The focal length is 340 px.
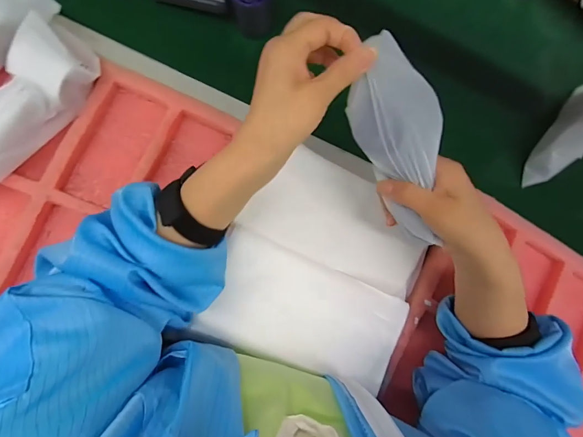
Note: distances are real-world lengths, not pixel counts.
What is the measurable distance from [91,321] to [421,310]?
0.36 m

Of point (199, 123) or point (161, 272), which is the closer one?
point (161, 272)

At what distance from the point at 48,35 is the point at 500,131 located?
60.0cm

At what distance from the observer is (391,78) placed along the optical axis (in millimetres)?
276

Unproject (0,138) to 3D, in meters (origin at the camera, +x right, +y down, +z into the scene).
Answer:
(-0.286, -0.078, 0.312)

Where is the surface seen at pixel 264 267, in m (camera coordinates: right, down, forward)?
(-0.033, 0.057, 0.395)

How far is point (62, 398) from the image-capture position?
0.18 m

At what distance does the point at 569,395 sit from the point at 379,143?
31.1 centimetres

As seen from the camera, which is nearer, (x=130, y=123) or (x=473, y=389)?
(x=473, y=389)

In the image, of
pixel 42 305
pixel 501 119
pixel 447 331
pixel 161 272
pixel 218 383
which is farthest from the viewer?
pixel 501 119

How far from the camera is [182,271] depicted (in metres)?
0.29

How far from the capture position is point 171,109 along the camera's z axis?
382 mm

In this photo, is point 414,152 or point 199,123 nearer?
point 414,152

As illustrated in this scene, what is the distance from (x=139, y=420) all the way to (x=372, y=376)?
277 mm

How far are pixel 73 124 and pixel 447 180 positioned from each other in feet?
1.28

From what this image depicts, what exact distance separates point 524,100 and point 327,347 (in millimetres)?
460

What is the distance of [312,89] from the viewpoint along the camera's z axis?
0.25 metres

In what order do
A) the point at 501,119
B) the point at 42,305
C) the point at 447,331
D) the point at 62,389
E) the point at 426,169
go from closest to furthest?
the point at 62,389, the point at 42,305, the point at 426,169, the point at 447,331, the point at 501,119

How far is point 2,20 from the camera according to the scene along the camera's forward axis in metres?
0.31

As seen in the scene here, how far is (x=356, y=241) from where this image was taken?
412 millimetres

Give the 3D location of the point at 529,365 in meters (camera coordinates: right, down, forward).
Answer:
(0.227, 0.141, 0.338)

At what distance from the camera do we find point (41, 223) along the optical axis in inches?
13.57

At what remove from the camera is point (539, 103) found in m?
0.52
